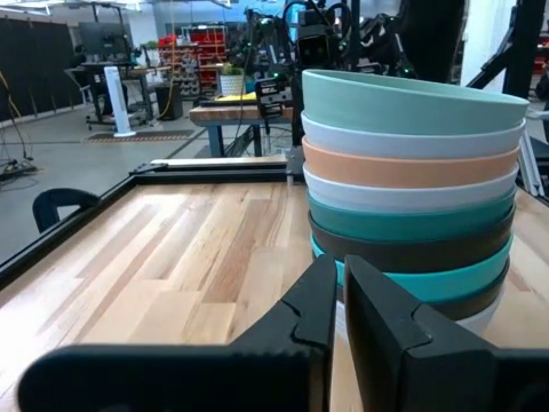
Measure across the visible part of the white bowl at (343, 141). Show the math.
Physical span ≈ 12.7 cm
Opposite edges: (306, 133), (518, 141)
Span in pixels = sqrt((518 - 306)^2 + (141 - 133)^2) = 212 px
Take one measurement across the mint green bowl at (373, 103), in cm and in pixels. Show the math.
Physical span ≈ 12.8 cm
Opposite edges: (303, 96), (522, 119)
Span in pixels = sqrt((522 - 303)^2 + (119 - 96)^2) = 220 px
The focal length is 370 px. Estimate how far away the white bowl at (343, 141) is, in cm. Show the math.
Distance from the camera = focal length * physical span / span in pixels = 370 * 12.7 / 212 = 22.2 cm
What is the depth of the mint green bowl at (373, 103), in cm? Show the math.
Distance from the camera = focal length * physical span / span in pixels = 370 * 12.8 / 220 = 21.5 cm
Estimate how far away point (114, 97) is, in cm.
497.7
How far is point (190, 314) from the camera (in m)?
0.373
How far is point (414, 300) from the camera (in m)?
0.076
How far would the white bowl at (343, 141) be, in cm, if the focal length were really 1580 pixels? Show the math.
Distance from the camera = focal length * physical span / span in pixels = 1580 * 12.7 / 212 = 94.7 cm
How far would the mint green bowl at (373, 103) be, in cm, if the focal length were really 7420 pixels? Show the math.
Distance from the camera = focal length * physical span / span in pixels = 7420 * 12.8 / 220 = 431.7 cm
